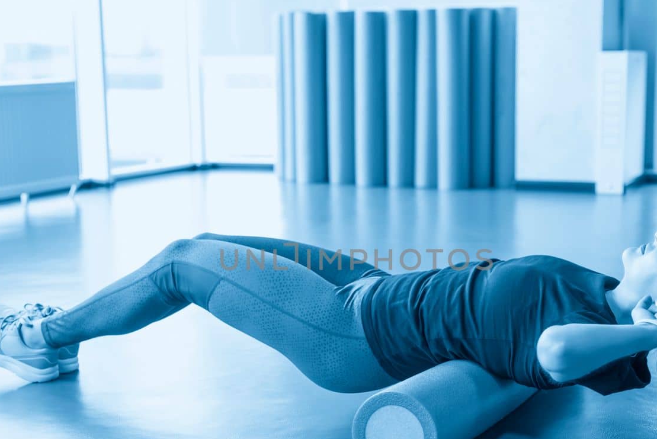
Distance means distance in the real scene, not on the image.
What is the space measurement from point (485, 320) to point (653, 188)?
5332 millimetres

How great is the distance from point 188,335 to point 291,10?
5.05 metres

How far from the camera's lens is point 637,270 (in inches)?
79.8

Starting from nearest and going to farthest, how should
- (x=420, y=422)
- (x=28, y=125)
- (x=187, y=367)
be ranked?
(x=420, y=422) → (x=187, y=367) → (x=28, y=125)

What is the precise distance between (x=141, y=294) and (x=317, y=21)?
17.7ft

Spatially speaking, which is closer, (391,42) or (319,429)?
(319,429)

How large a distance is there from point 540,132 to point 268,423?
4.96m

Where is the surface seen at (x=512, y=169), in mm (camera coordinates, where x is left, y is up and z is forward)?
(-1325, 359, 7170)

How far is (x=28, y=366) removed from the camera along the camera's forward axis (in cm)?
264

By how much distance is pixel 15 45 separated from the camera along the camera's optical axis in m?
6.88

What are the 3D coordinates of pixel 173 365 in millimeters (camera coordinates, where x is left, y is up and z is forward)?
(448, -421, 2874)

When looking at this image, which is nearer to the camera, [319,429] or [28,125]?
[319,429]

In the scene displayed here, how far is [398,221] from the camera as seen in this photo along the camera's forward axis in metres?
5.40

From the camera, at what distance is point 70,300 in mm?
3621

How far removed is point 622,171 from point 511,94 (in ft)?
3.28

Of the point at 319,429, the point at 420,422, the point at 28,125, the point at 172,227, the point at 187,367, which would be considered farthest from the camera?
the point at 28,125

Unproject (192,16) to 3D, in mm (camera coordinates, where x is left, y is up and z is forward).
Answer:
(1136, 1702, 8453)

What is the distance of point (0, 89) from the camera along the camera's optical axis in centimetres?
631

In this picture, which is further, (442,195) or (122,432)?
(442,195)

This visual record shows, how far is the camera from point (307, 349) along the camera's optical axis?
84.4 inches

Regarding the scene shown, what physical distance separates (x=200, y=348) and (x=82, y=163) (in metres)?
4.67

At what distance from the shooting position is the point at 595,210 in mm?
5870

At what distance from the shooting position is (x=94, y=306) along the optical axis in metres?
2.41
